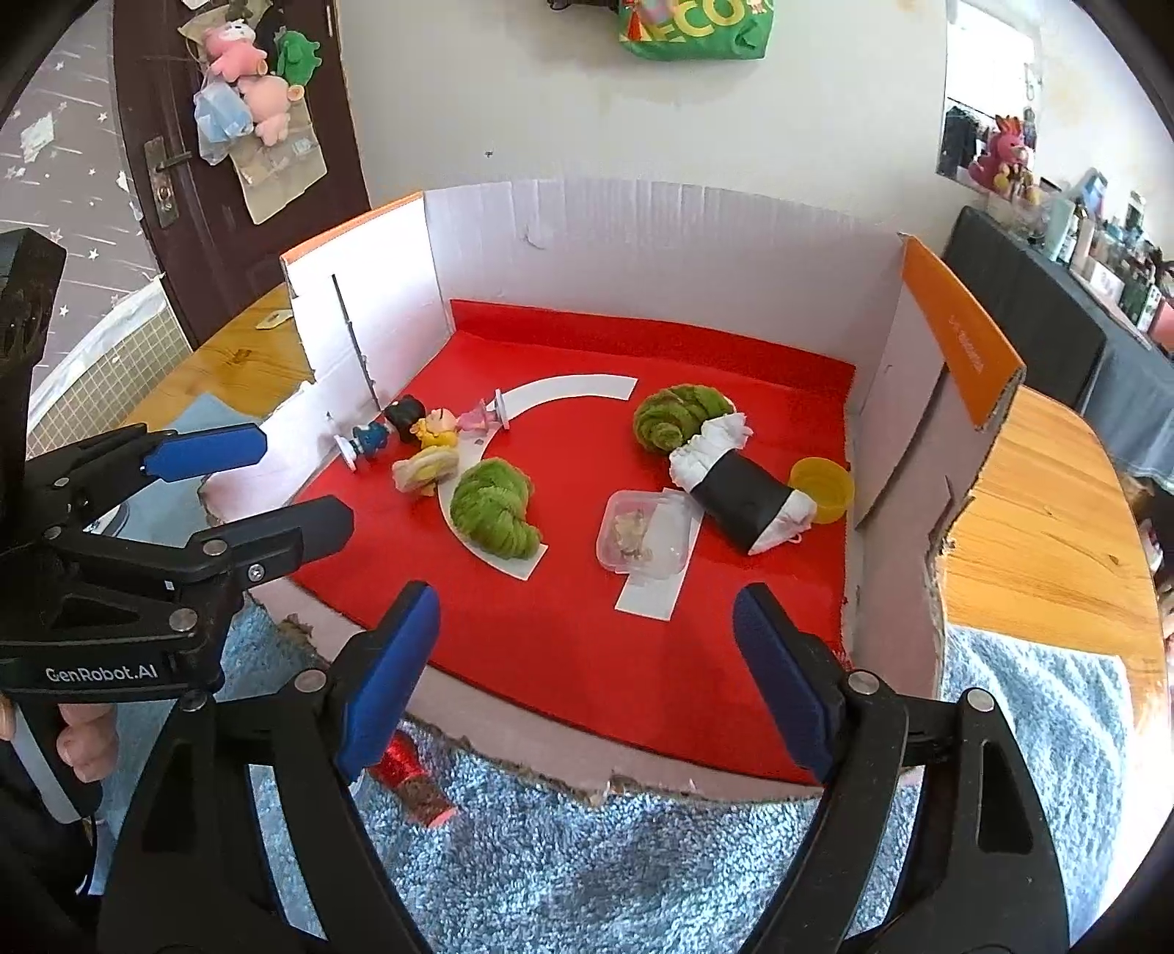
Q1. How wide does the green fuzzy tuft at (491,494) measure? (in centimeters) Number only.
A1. 3.8

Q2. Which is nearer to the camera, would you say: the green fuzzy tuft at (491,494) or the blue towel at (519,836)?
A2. blue towel

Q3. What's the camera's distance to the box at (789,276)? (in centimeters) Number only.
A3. 19.5

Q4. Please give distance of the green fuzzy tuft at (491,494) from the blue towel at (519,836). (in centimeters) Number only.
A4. 12.3

